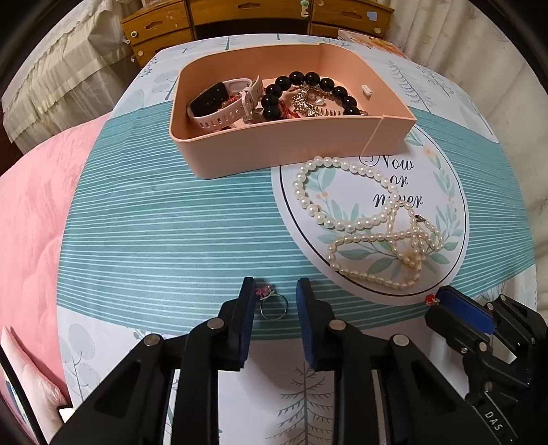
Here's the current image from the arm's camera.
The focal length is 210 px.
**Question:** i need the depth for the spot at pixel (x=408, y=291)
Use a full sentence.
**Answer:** Relative to the camera, the spot at pixel (x=408, y=291) sits at a depth of 12.6 cm.

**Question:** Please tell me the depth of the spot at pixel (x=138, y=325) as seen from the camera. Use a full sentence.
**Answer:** From the viewpoint of this photo, the spot at pixel (x=138, y=325) is 11.8 cm away.

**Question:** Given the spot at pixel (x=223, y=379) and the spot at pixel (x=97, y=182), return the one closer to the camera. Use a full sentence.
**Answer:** Between the spot at pixel (x=223, y=379) and the spot at pixel (x=97, y=182), the one closer to the camera is the spot at pixel (x=223, y=379).

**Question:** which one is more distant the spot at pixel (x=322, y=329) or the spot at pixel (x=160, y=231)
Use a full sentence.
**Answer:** Depth comparison of the spot at pixel (x=322, y=329) and the spot at pixel (x=160, y=231): the farther is the spot at pixel (x=160, y=231).

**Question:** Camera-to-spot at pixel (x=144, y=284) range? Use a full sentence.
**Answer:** The camera is separated from the spot at pixel (x=144, y=284) by 12.7 cm.

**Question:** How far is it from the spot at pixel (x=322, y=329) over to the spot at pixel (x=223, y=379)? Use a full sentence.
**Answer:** The segment joining the spot at pixel (x=322, y=329) and the spot at pixel (x=223, y=379) has a length of 8.4 cm.

